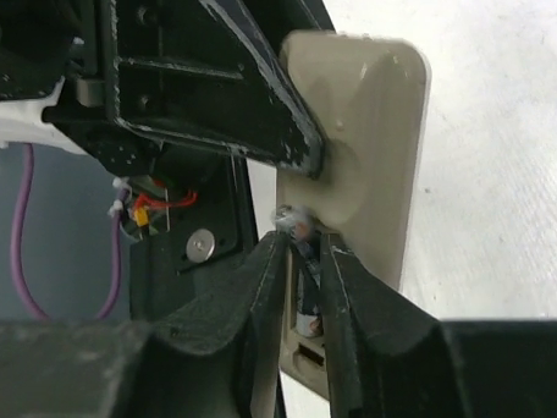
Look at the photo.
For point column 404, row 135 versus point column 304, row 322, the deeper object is point column 304, row 322.
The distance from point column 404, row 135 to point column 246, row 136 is 5cm.
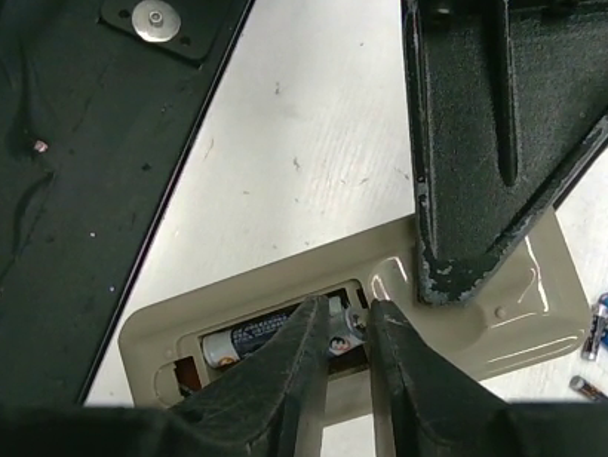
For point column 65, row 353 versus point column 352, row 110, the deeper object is point column 352, row 110.
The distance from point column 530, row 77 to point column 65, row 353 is 31cm.
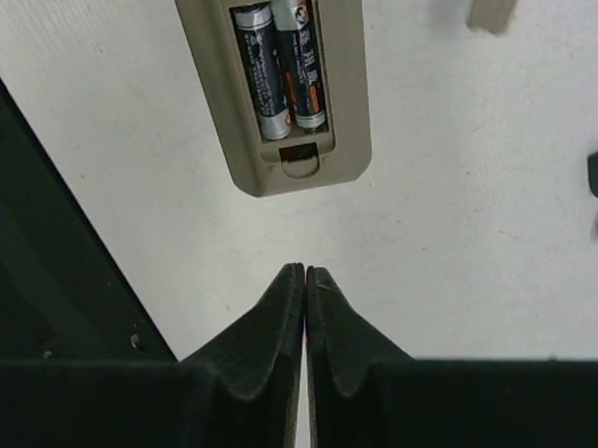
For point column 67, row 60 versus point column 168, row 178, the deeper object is point column 168, row 178.
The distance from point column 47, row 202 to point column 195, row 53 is 25cm.
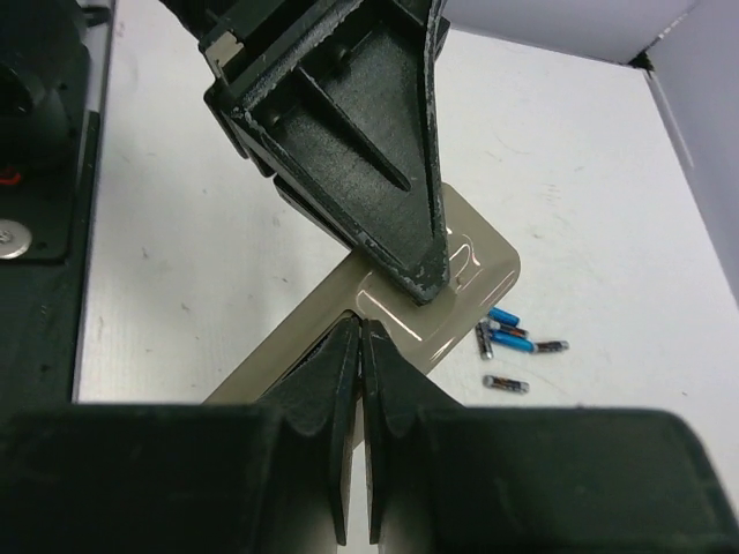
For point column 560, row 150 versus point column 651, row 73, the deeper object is point column 651, row 73.
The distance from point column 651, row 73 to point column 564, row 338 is 51cm.
